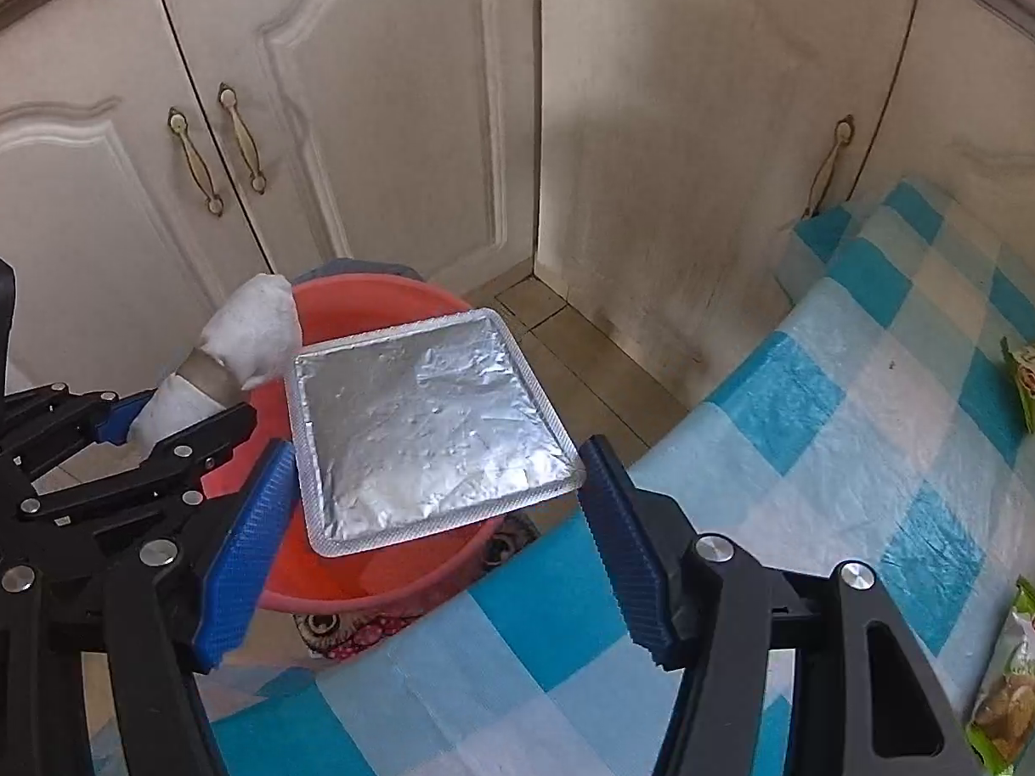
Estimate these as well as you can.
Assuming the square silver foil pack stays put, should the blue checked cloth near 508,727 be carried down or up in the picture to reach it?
Up.
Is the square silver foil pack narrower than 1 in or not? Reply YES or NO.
NO.
